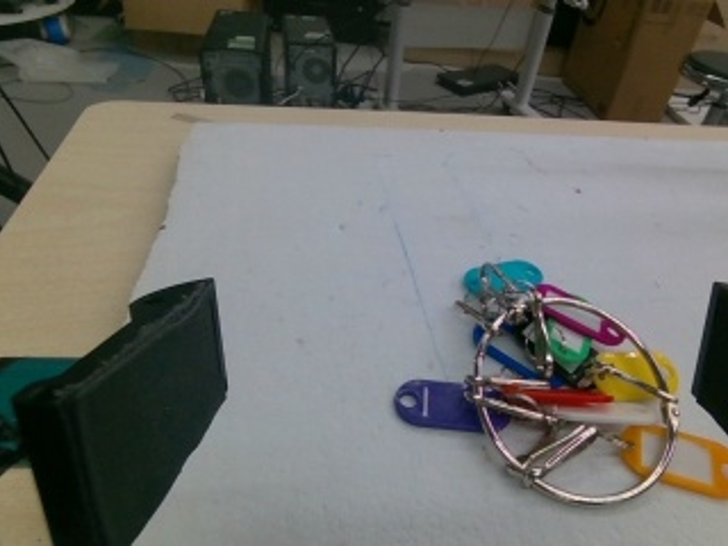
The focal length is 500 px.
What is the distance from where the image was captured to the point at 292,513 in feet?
0.560

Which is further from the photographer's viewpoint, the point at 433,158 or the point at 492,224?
the point at 433,158

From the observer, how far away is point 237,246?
276 mm

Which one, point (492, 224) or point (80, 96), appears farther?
point (80, 96)

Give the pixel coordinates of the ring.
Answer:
(574,415)

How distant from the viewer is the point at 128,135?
403 millimetres

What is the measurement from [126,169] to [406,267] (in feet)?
0.732

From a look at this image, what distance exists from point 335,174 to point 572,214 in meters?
0.164

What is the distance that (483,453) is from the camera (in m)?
0.190

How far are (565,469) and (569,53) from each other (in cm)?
278.4

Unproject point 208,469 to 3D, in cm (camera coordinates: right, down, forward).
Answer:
(-5.5, 7.0, 18.1)

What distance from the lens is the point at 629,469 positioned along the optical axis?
185mm

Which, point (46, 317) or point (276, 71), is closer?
point (46, 317)

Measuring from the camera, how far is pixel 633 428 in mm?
193

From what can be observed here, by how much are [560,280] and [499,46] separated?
2.271 m

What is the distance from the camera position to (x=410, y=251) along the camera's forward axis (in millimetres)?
282

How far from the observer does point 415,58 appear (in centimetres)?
242.1

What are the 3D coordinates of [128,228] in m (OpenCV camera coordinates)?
(-0.141, -0.027, 0.312)
